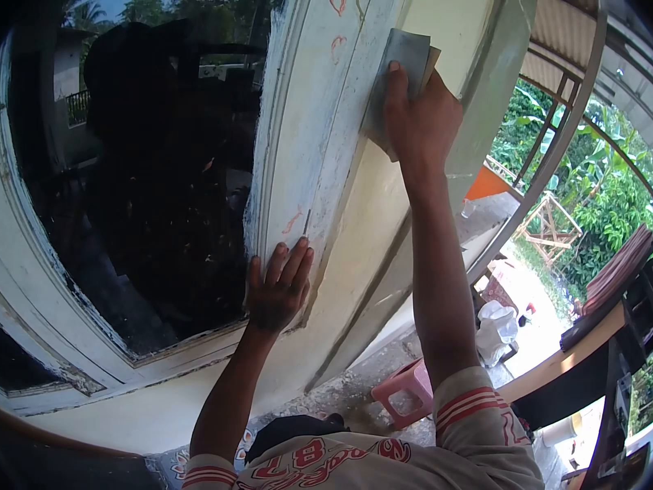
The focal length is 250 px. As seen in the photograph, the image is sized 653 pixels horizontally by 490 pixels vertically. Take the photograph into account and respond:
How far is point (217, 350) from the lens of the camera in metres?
0.440

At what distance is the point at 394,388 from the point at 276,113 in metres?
1.618

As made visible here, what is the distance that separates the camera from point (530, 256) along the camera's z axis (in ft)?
13.928

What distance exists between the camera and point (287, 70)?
0.605 feet

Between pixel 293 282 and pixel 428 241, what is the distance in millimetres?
203

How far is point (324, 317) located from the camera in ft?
2.039

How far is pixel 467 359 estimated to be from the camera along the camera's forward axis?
265 mm

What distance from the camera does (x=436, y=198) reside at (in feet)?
0.776

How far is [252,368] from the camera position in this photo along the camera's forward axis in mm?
366

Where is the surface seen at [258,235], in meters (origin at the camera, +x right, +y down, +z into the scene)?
(-0.089, -0.012, 0.322)

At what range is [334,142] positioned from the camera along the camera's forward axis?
276 millimetres

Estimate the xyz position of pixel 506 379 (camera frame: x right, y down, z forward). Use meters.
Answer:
(1.697, 1.259, 1.666)

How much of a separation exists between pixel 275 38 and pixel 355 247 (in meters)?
0.373

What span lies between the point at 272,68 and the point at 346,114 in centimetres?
10.2

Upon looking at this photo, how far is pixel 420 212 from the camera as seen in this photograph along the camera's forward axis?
0.253m

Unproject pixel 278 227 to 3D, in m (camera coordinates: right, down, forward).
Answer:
(-0.063, -0.023, 0.323)

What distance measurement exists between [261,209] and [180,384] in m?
0.440
